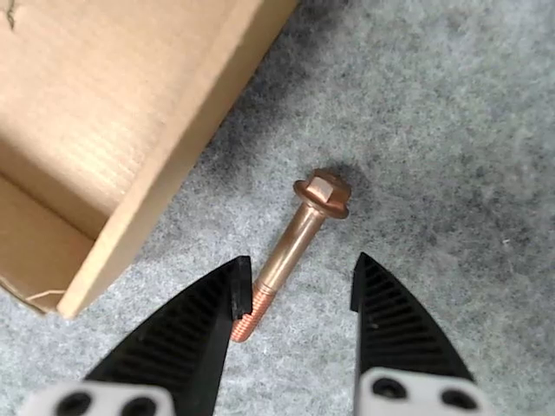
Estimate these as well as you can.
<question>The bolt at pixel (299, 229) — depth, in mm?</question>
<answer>I'd say 147 mm.</answer>
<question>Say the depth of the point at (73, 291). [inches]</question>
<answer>That's 4.8 in.</answer>
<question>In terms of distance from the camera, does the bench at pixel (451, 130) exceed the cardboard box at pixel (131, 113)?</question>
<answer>no</answer>
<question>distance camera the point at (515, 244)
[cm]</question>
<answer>About 13.7 cm.</answer>
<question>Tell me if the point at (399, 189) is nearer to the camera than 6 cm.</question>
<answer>no</answer>
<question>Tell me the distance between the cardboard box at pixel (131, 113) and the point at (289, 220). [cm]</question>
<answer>Just about 7.4 cm.</answer>
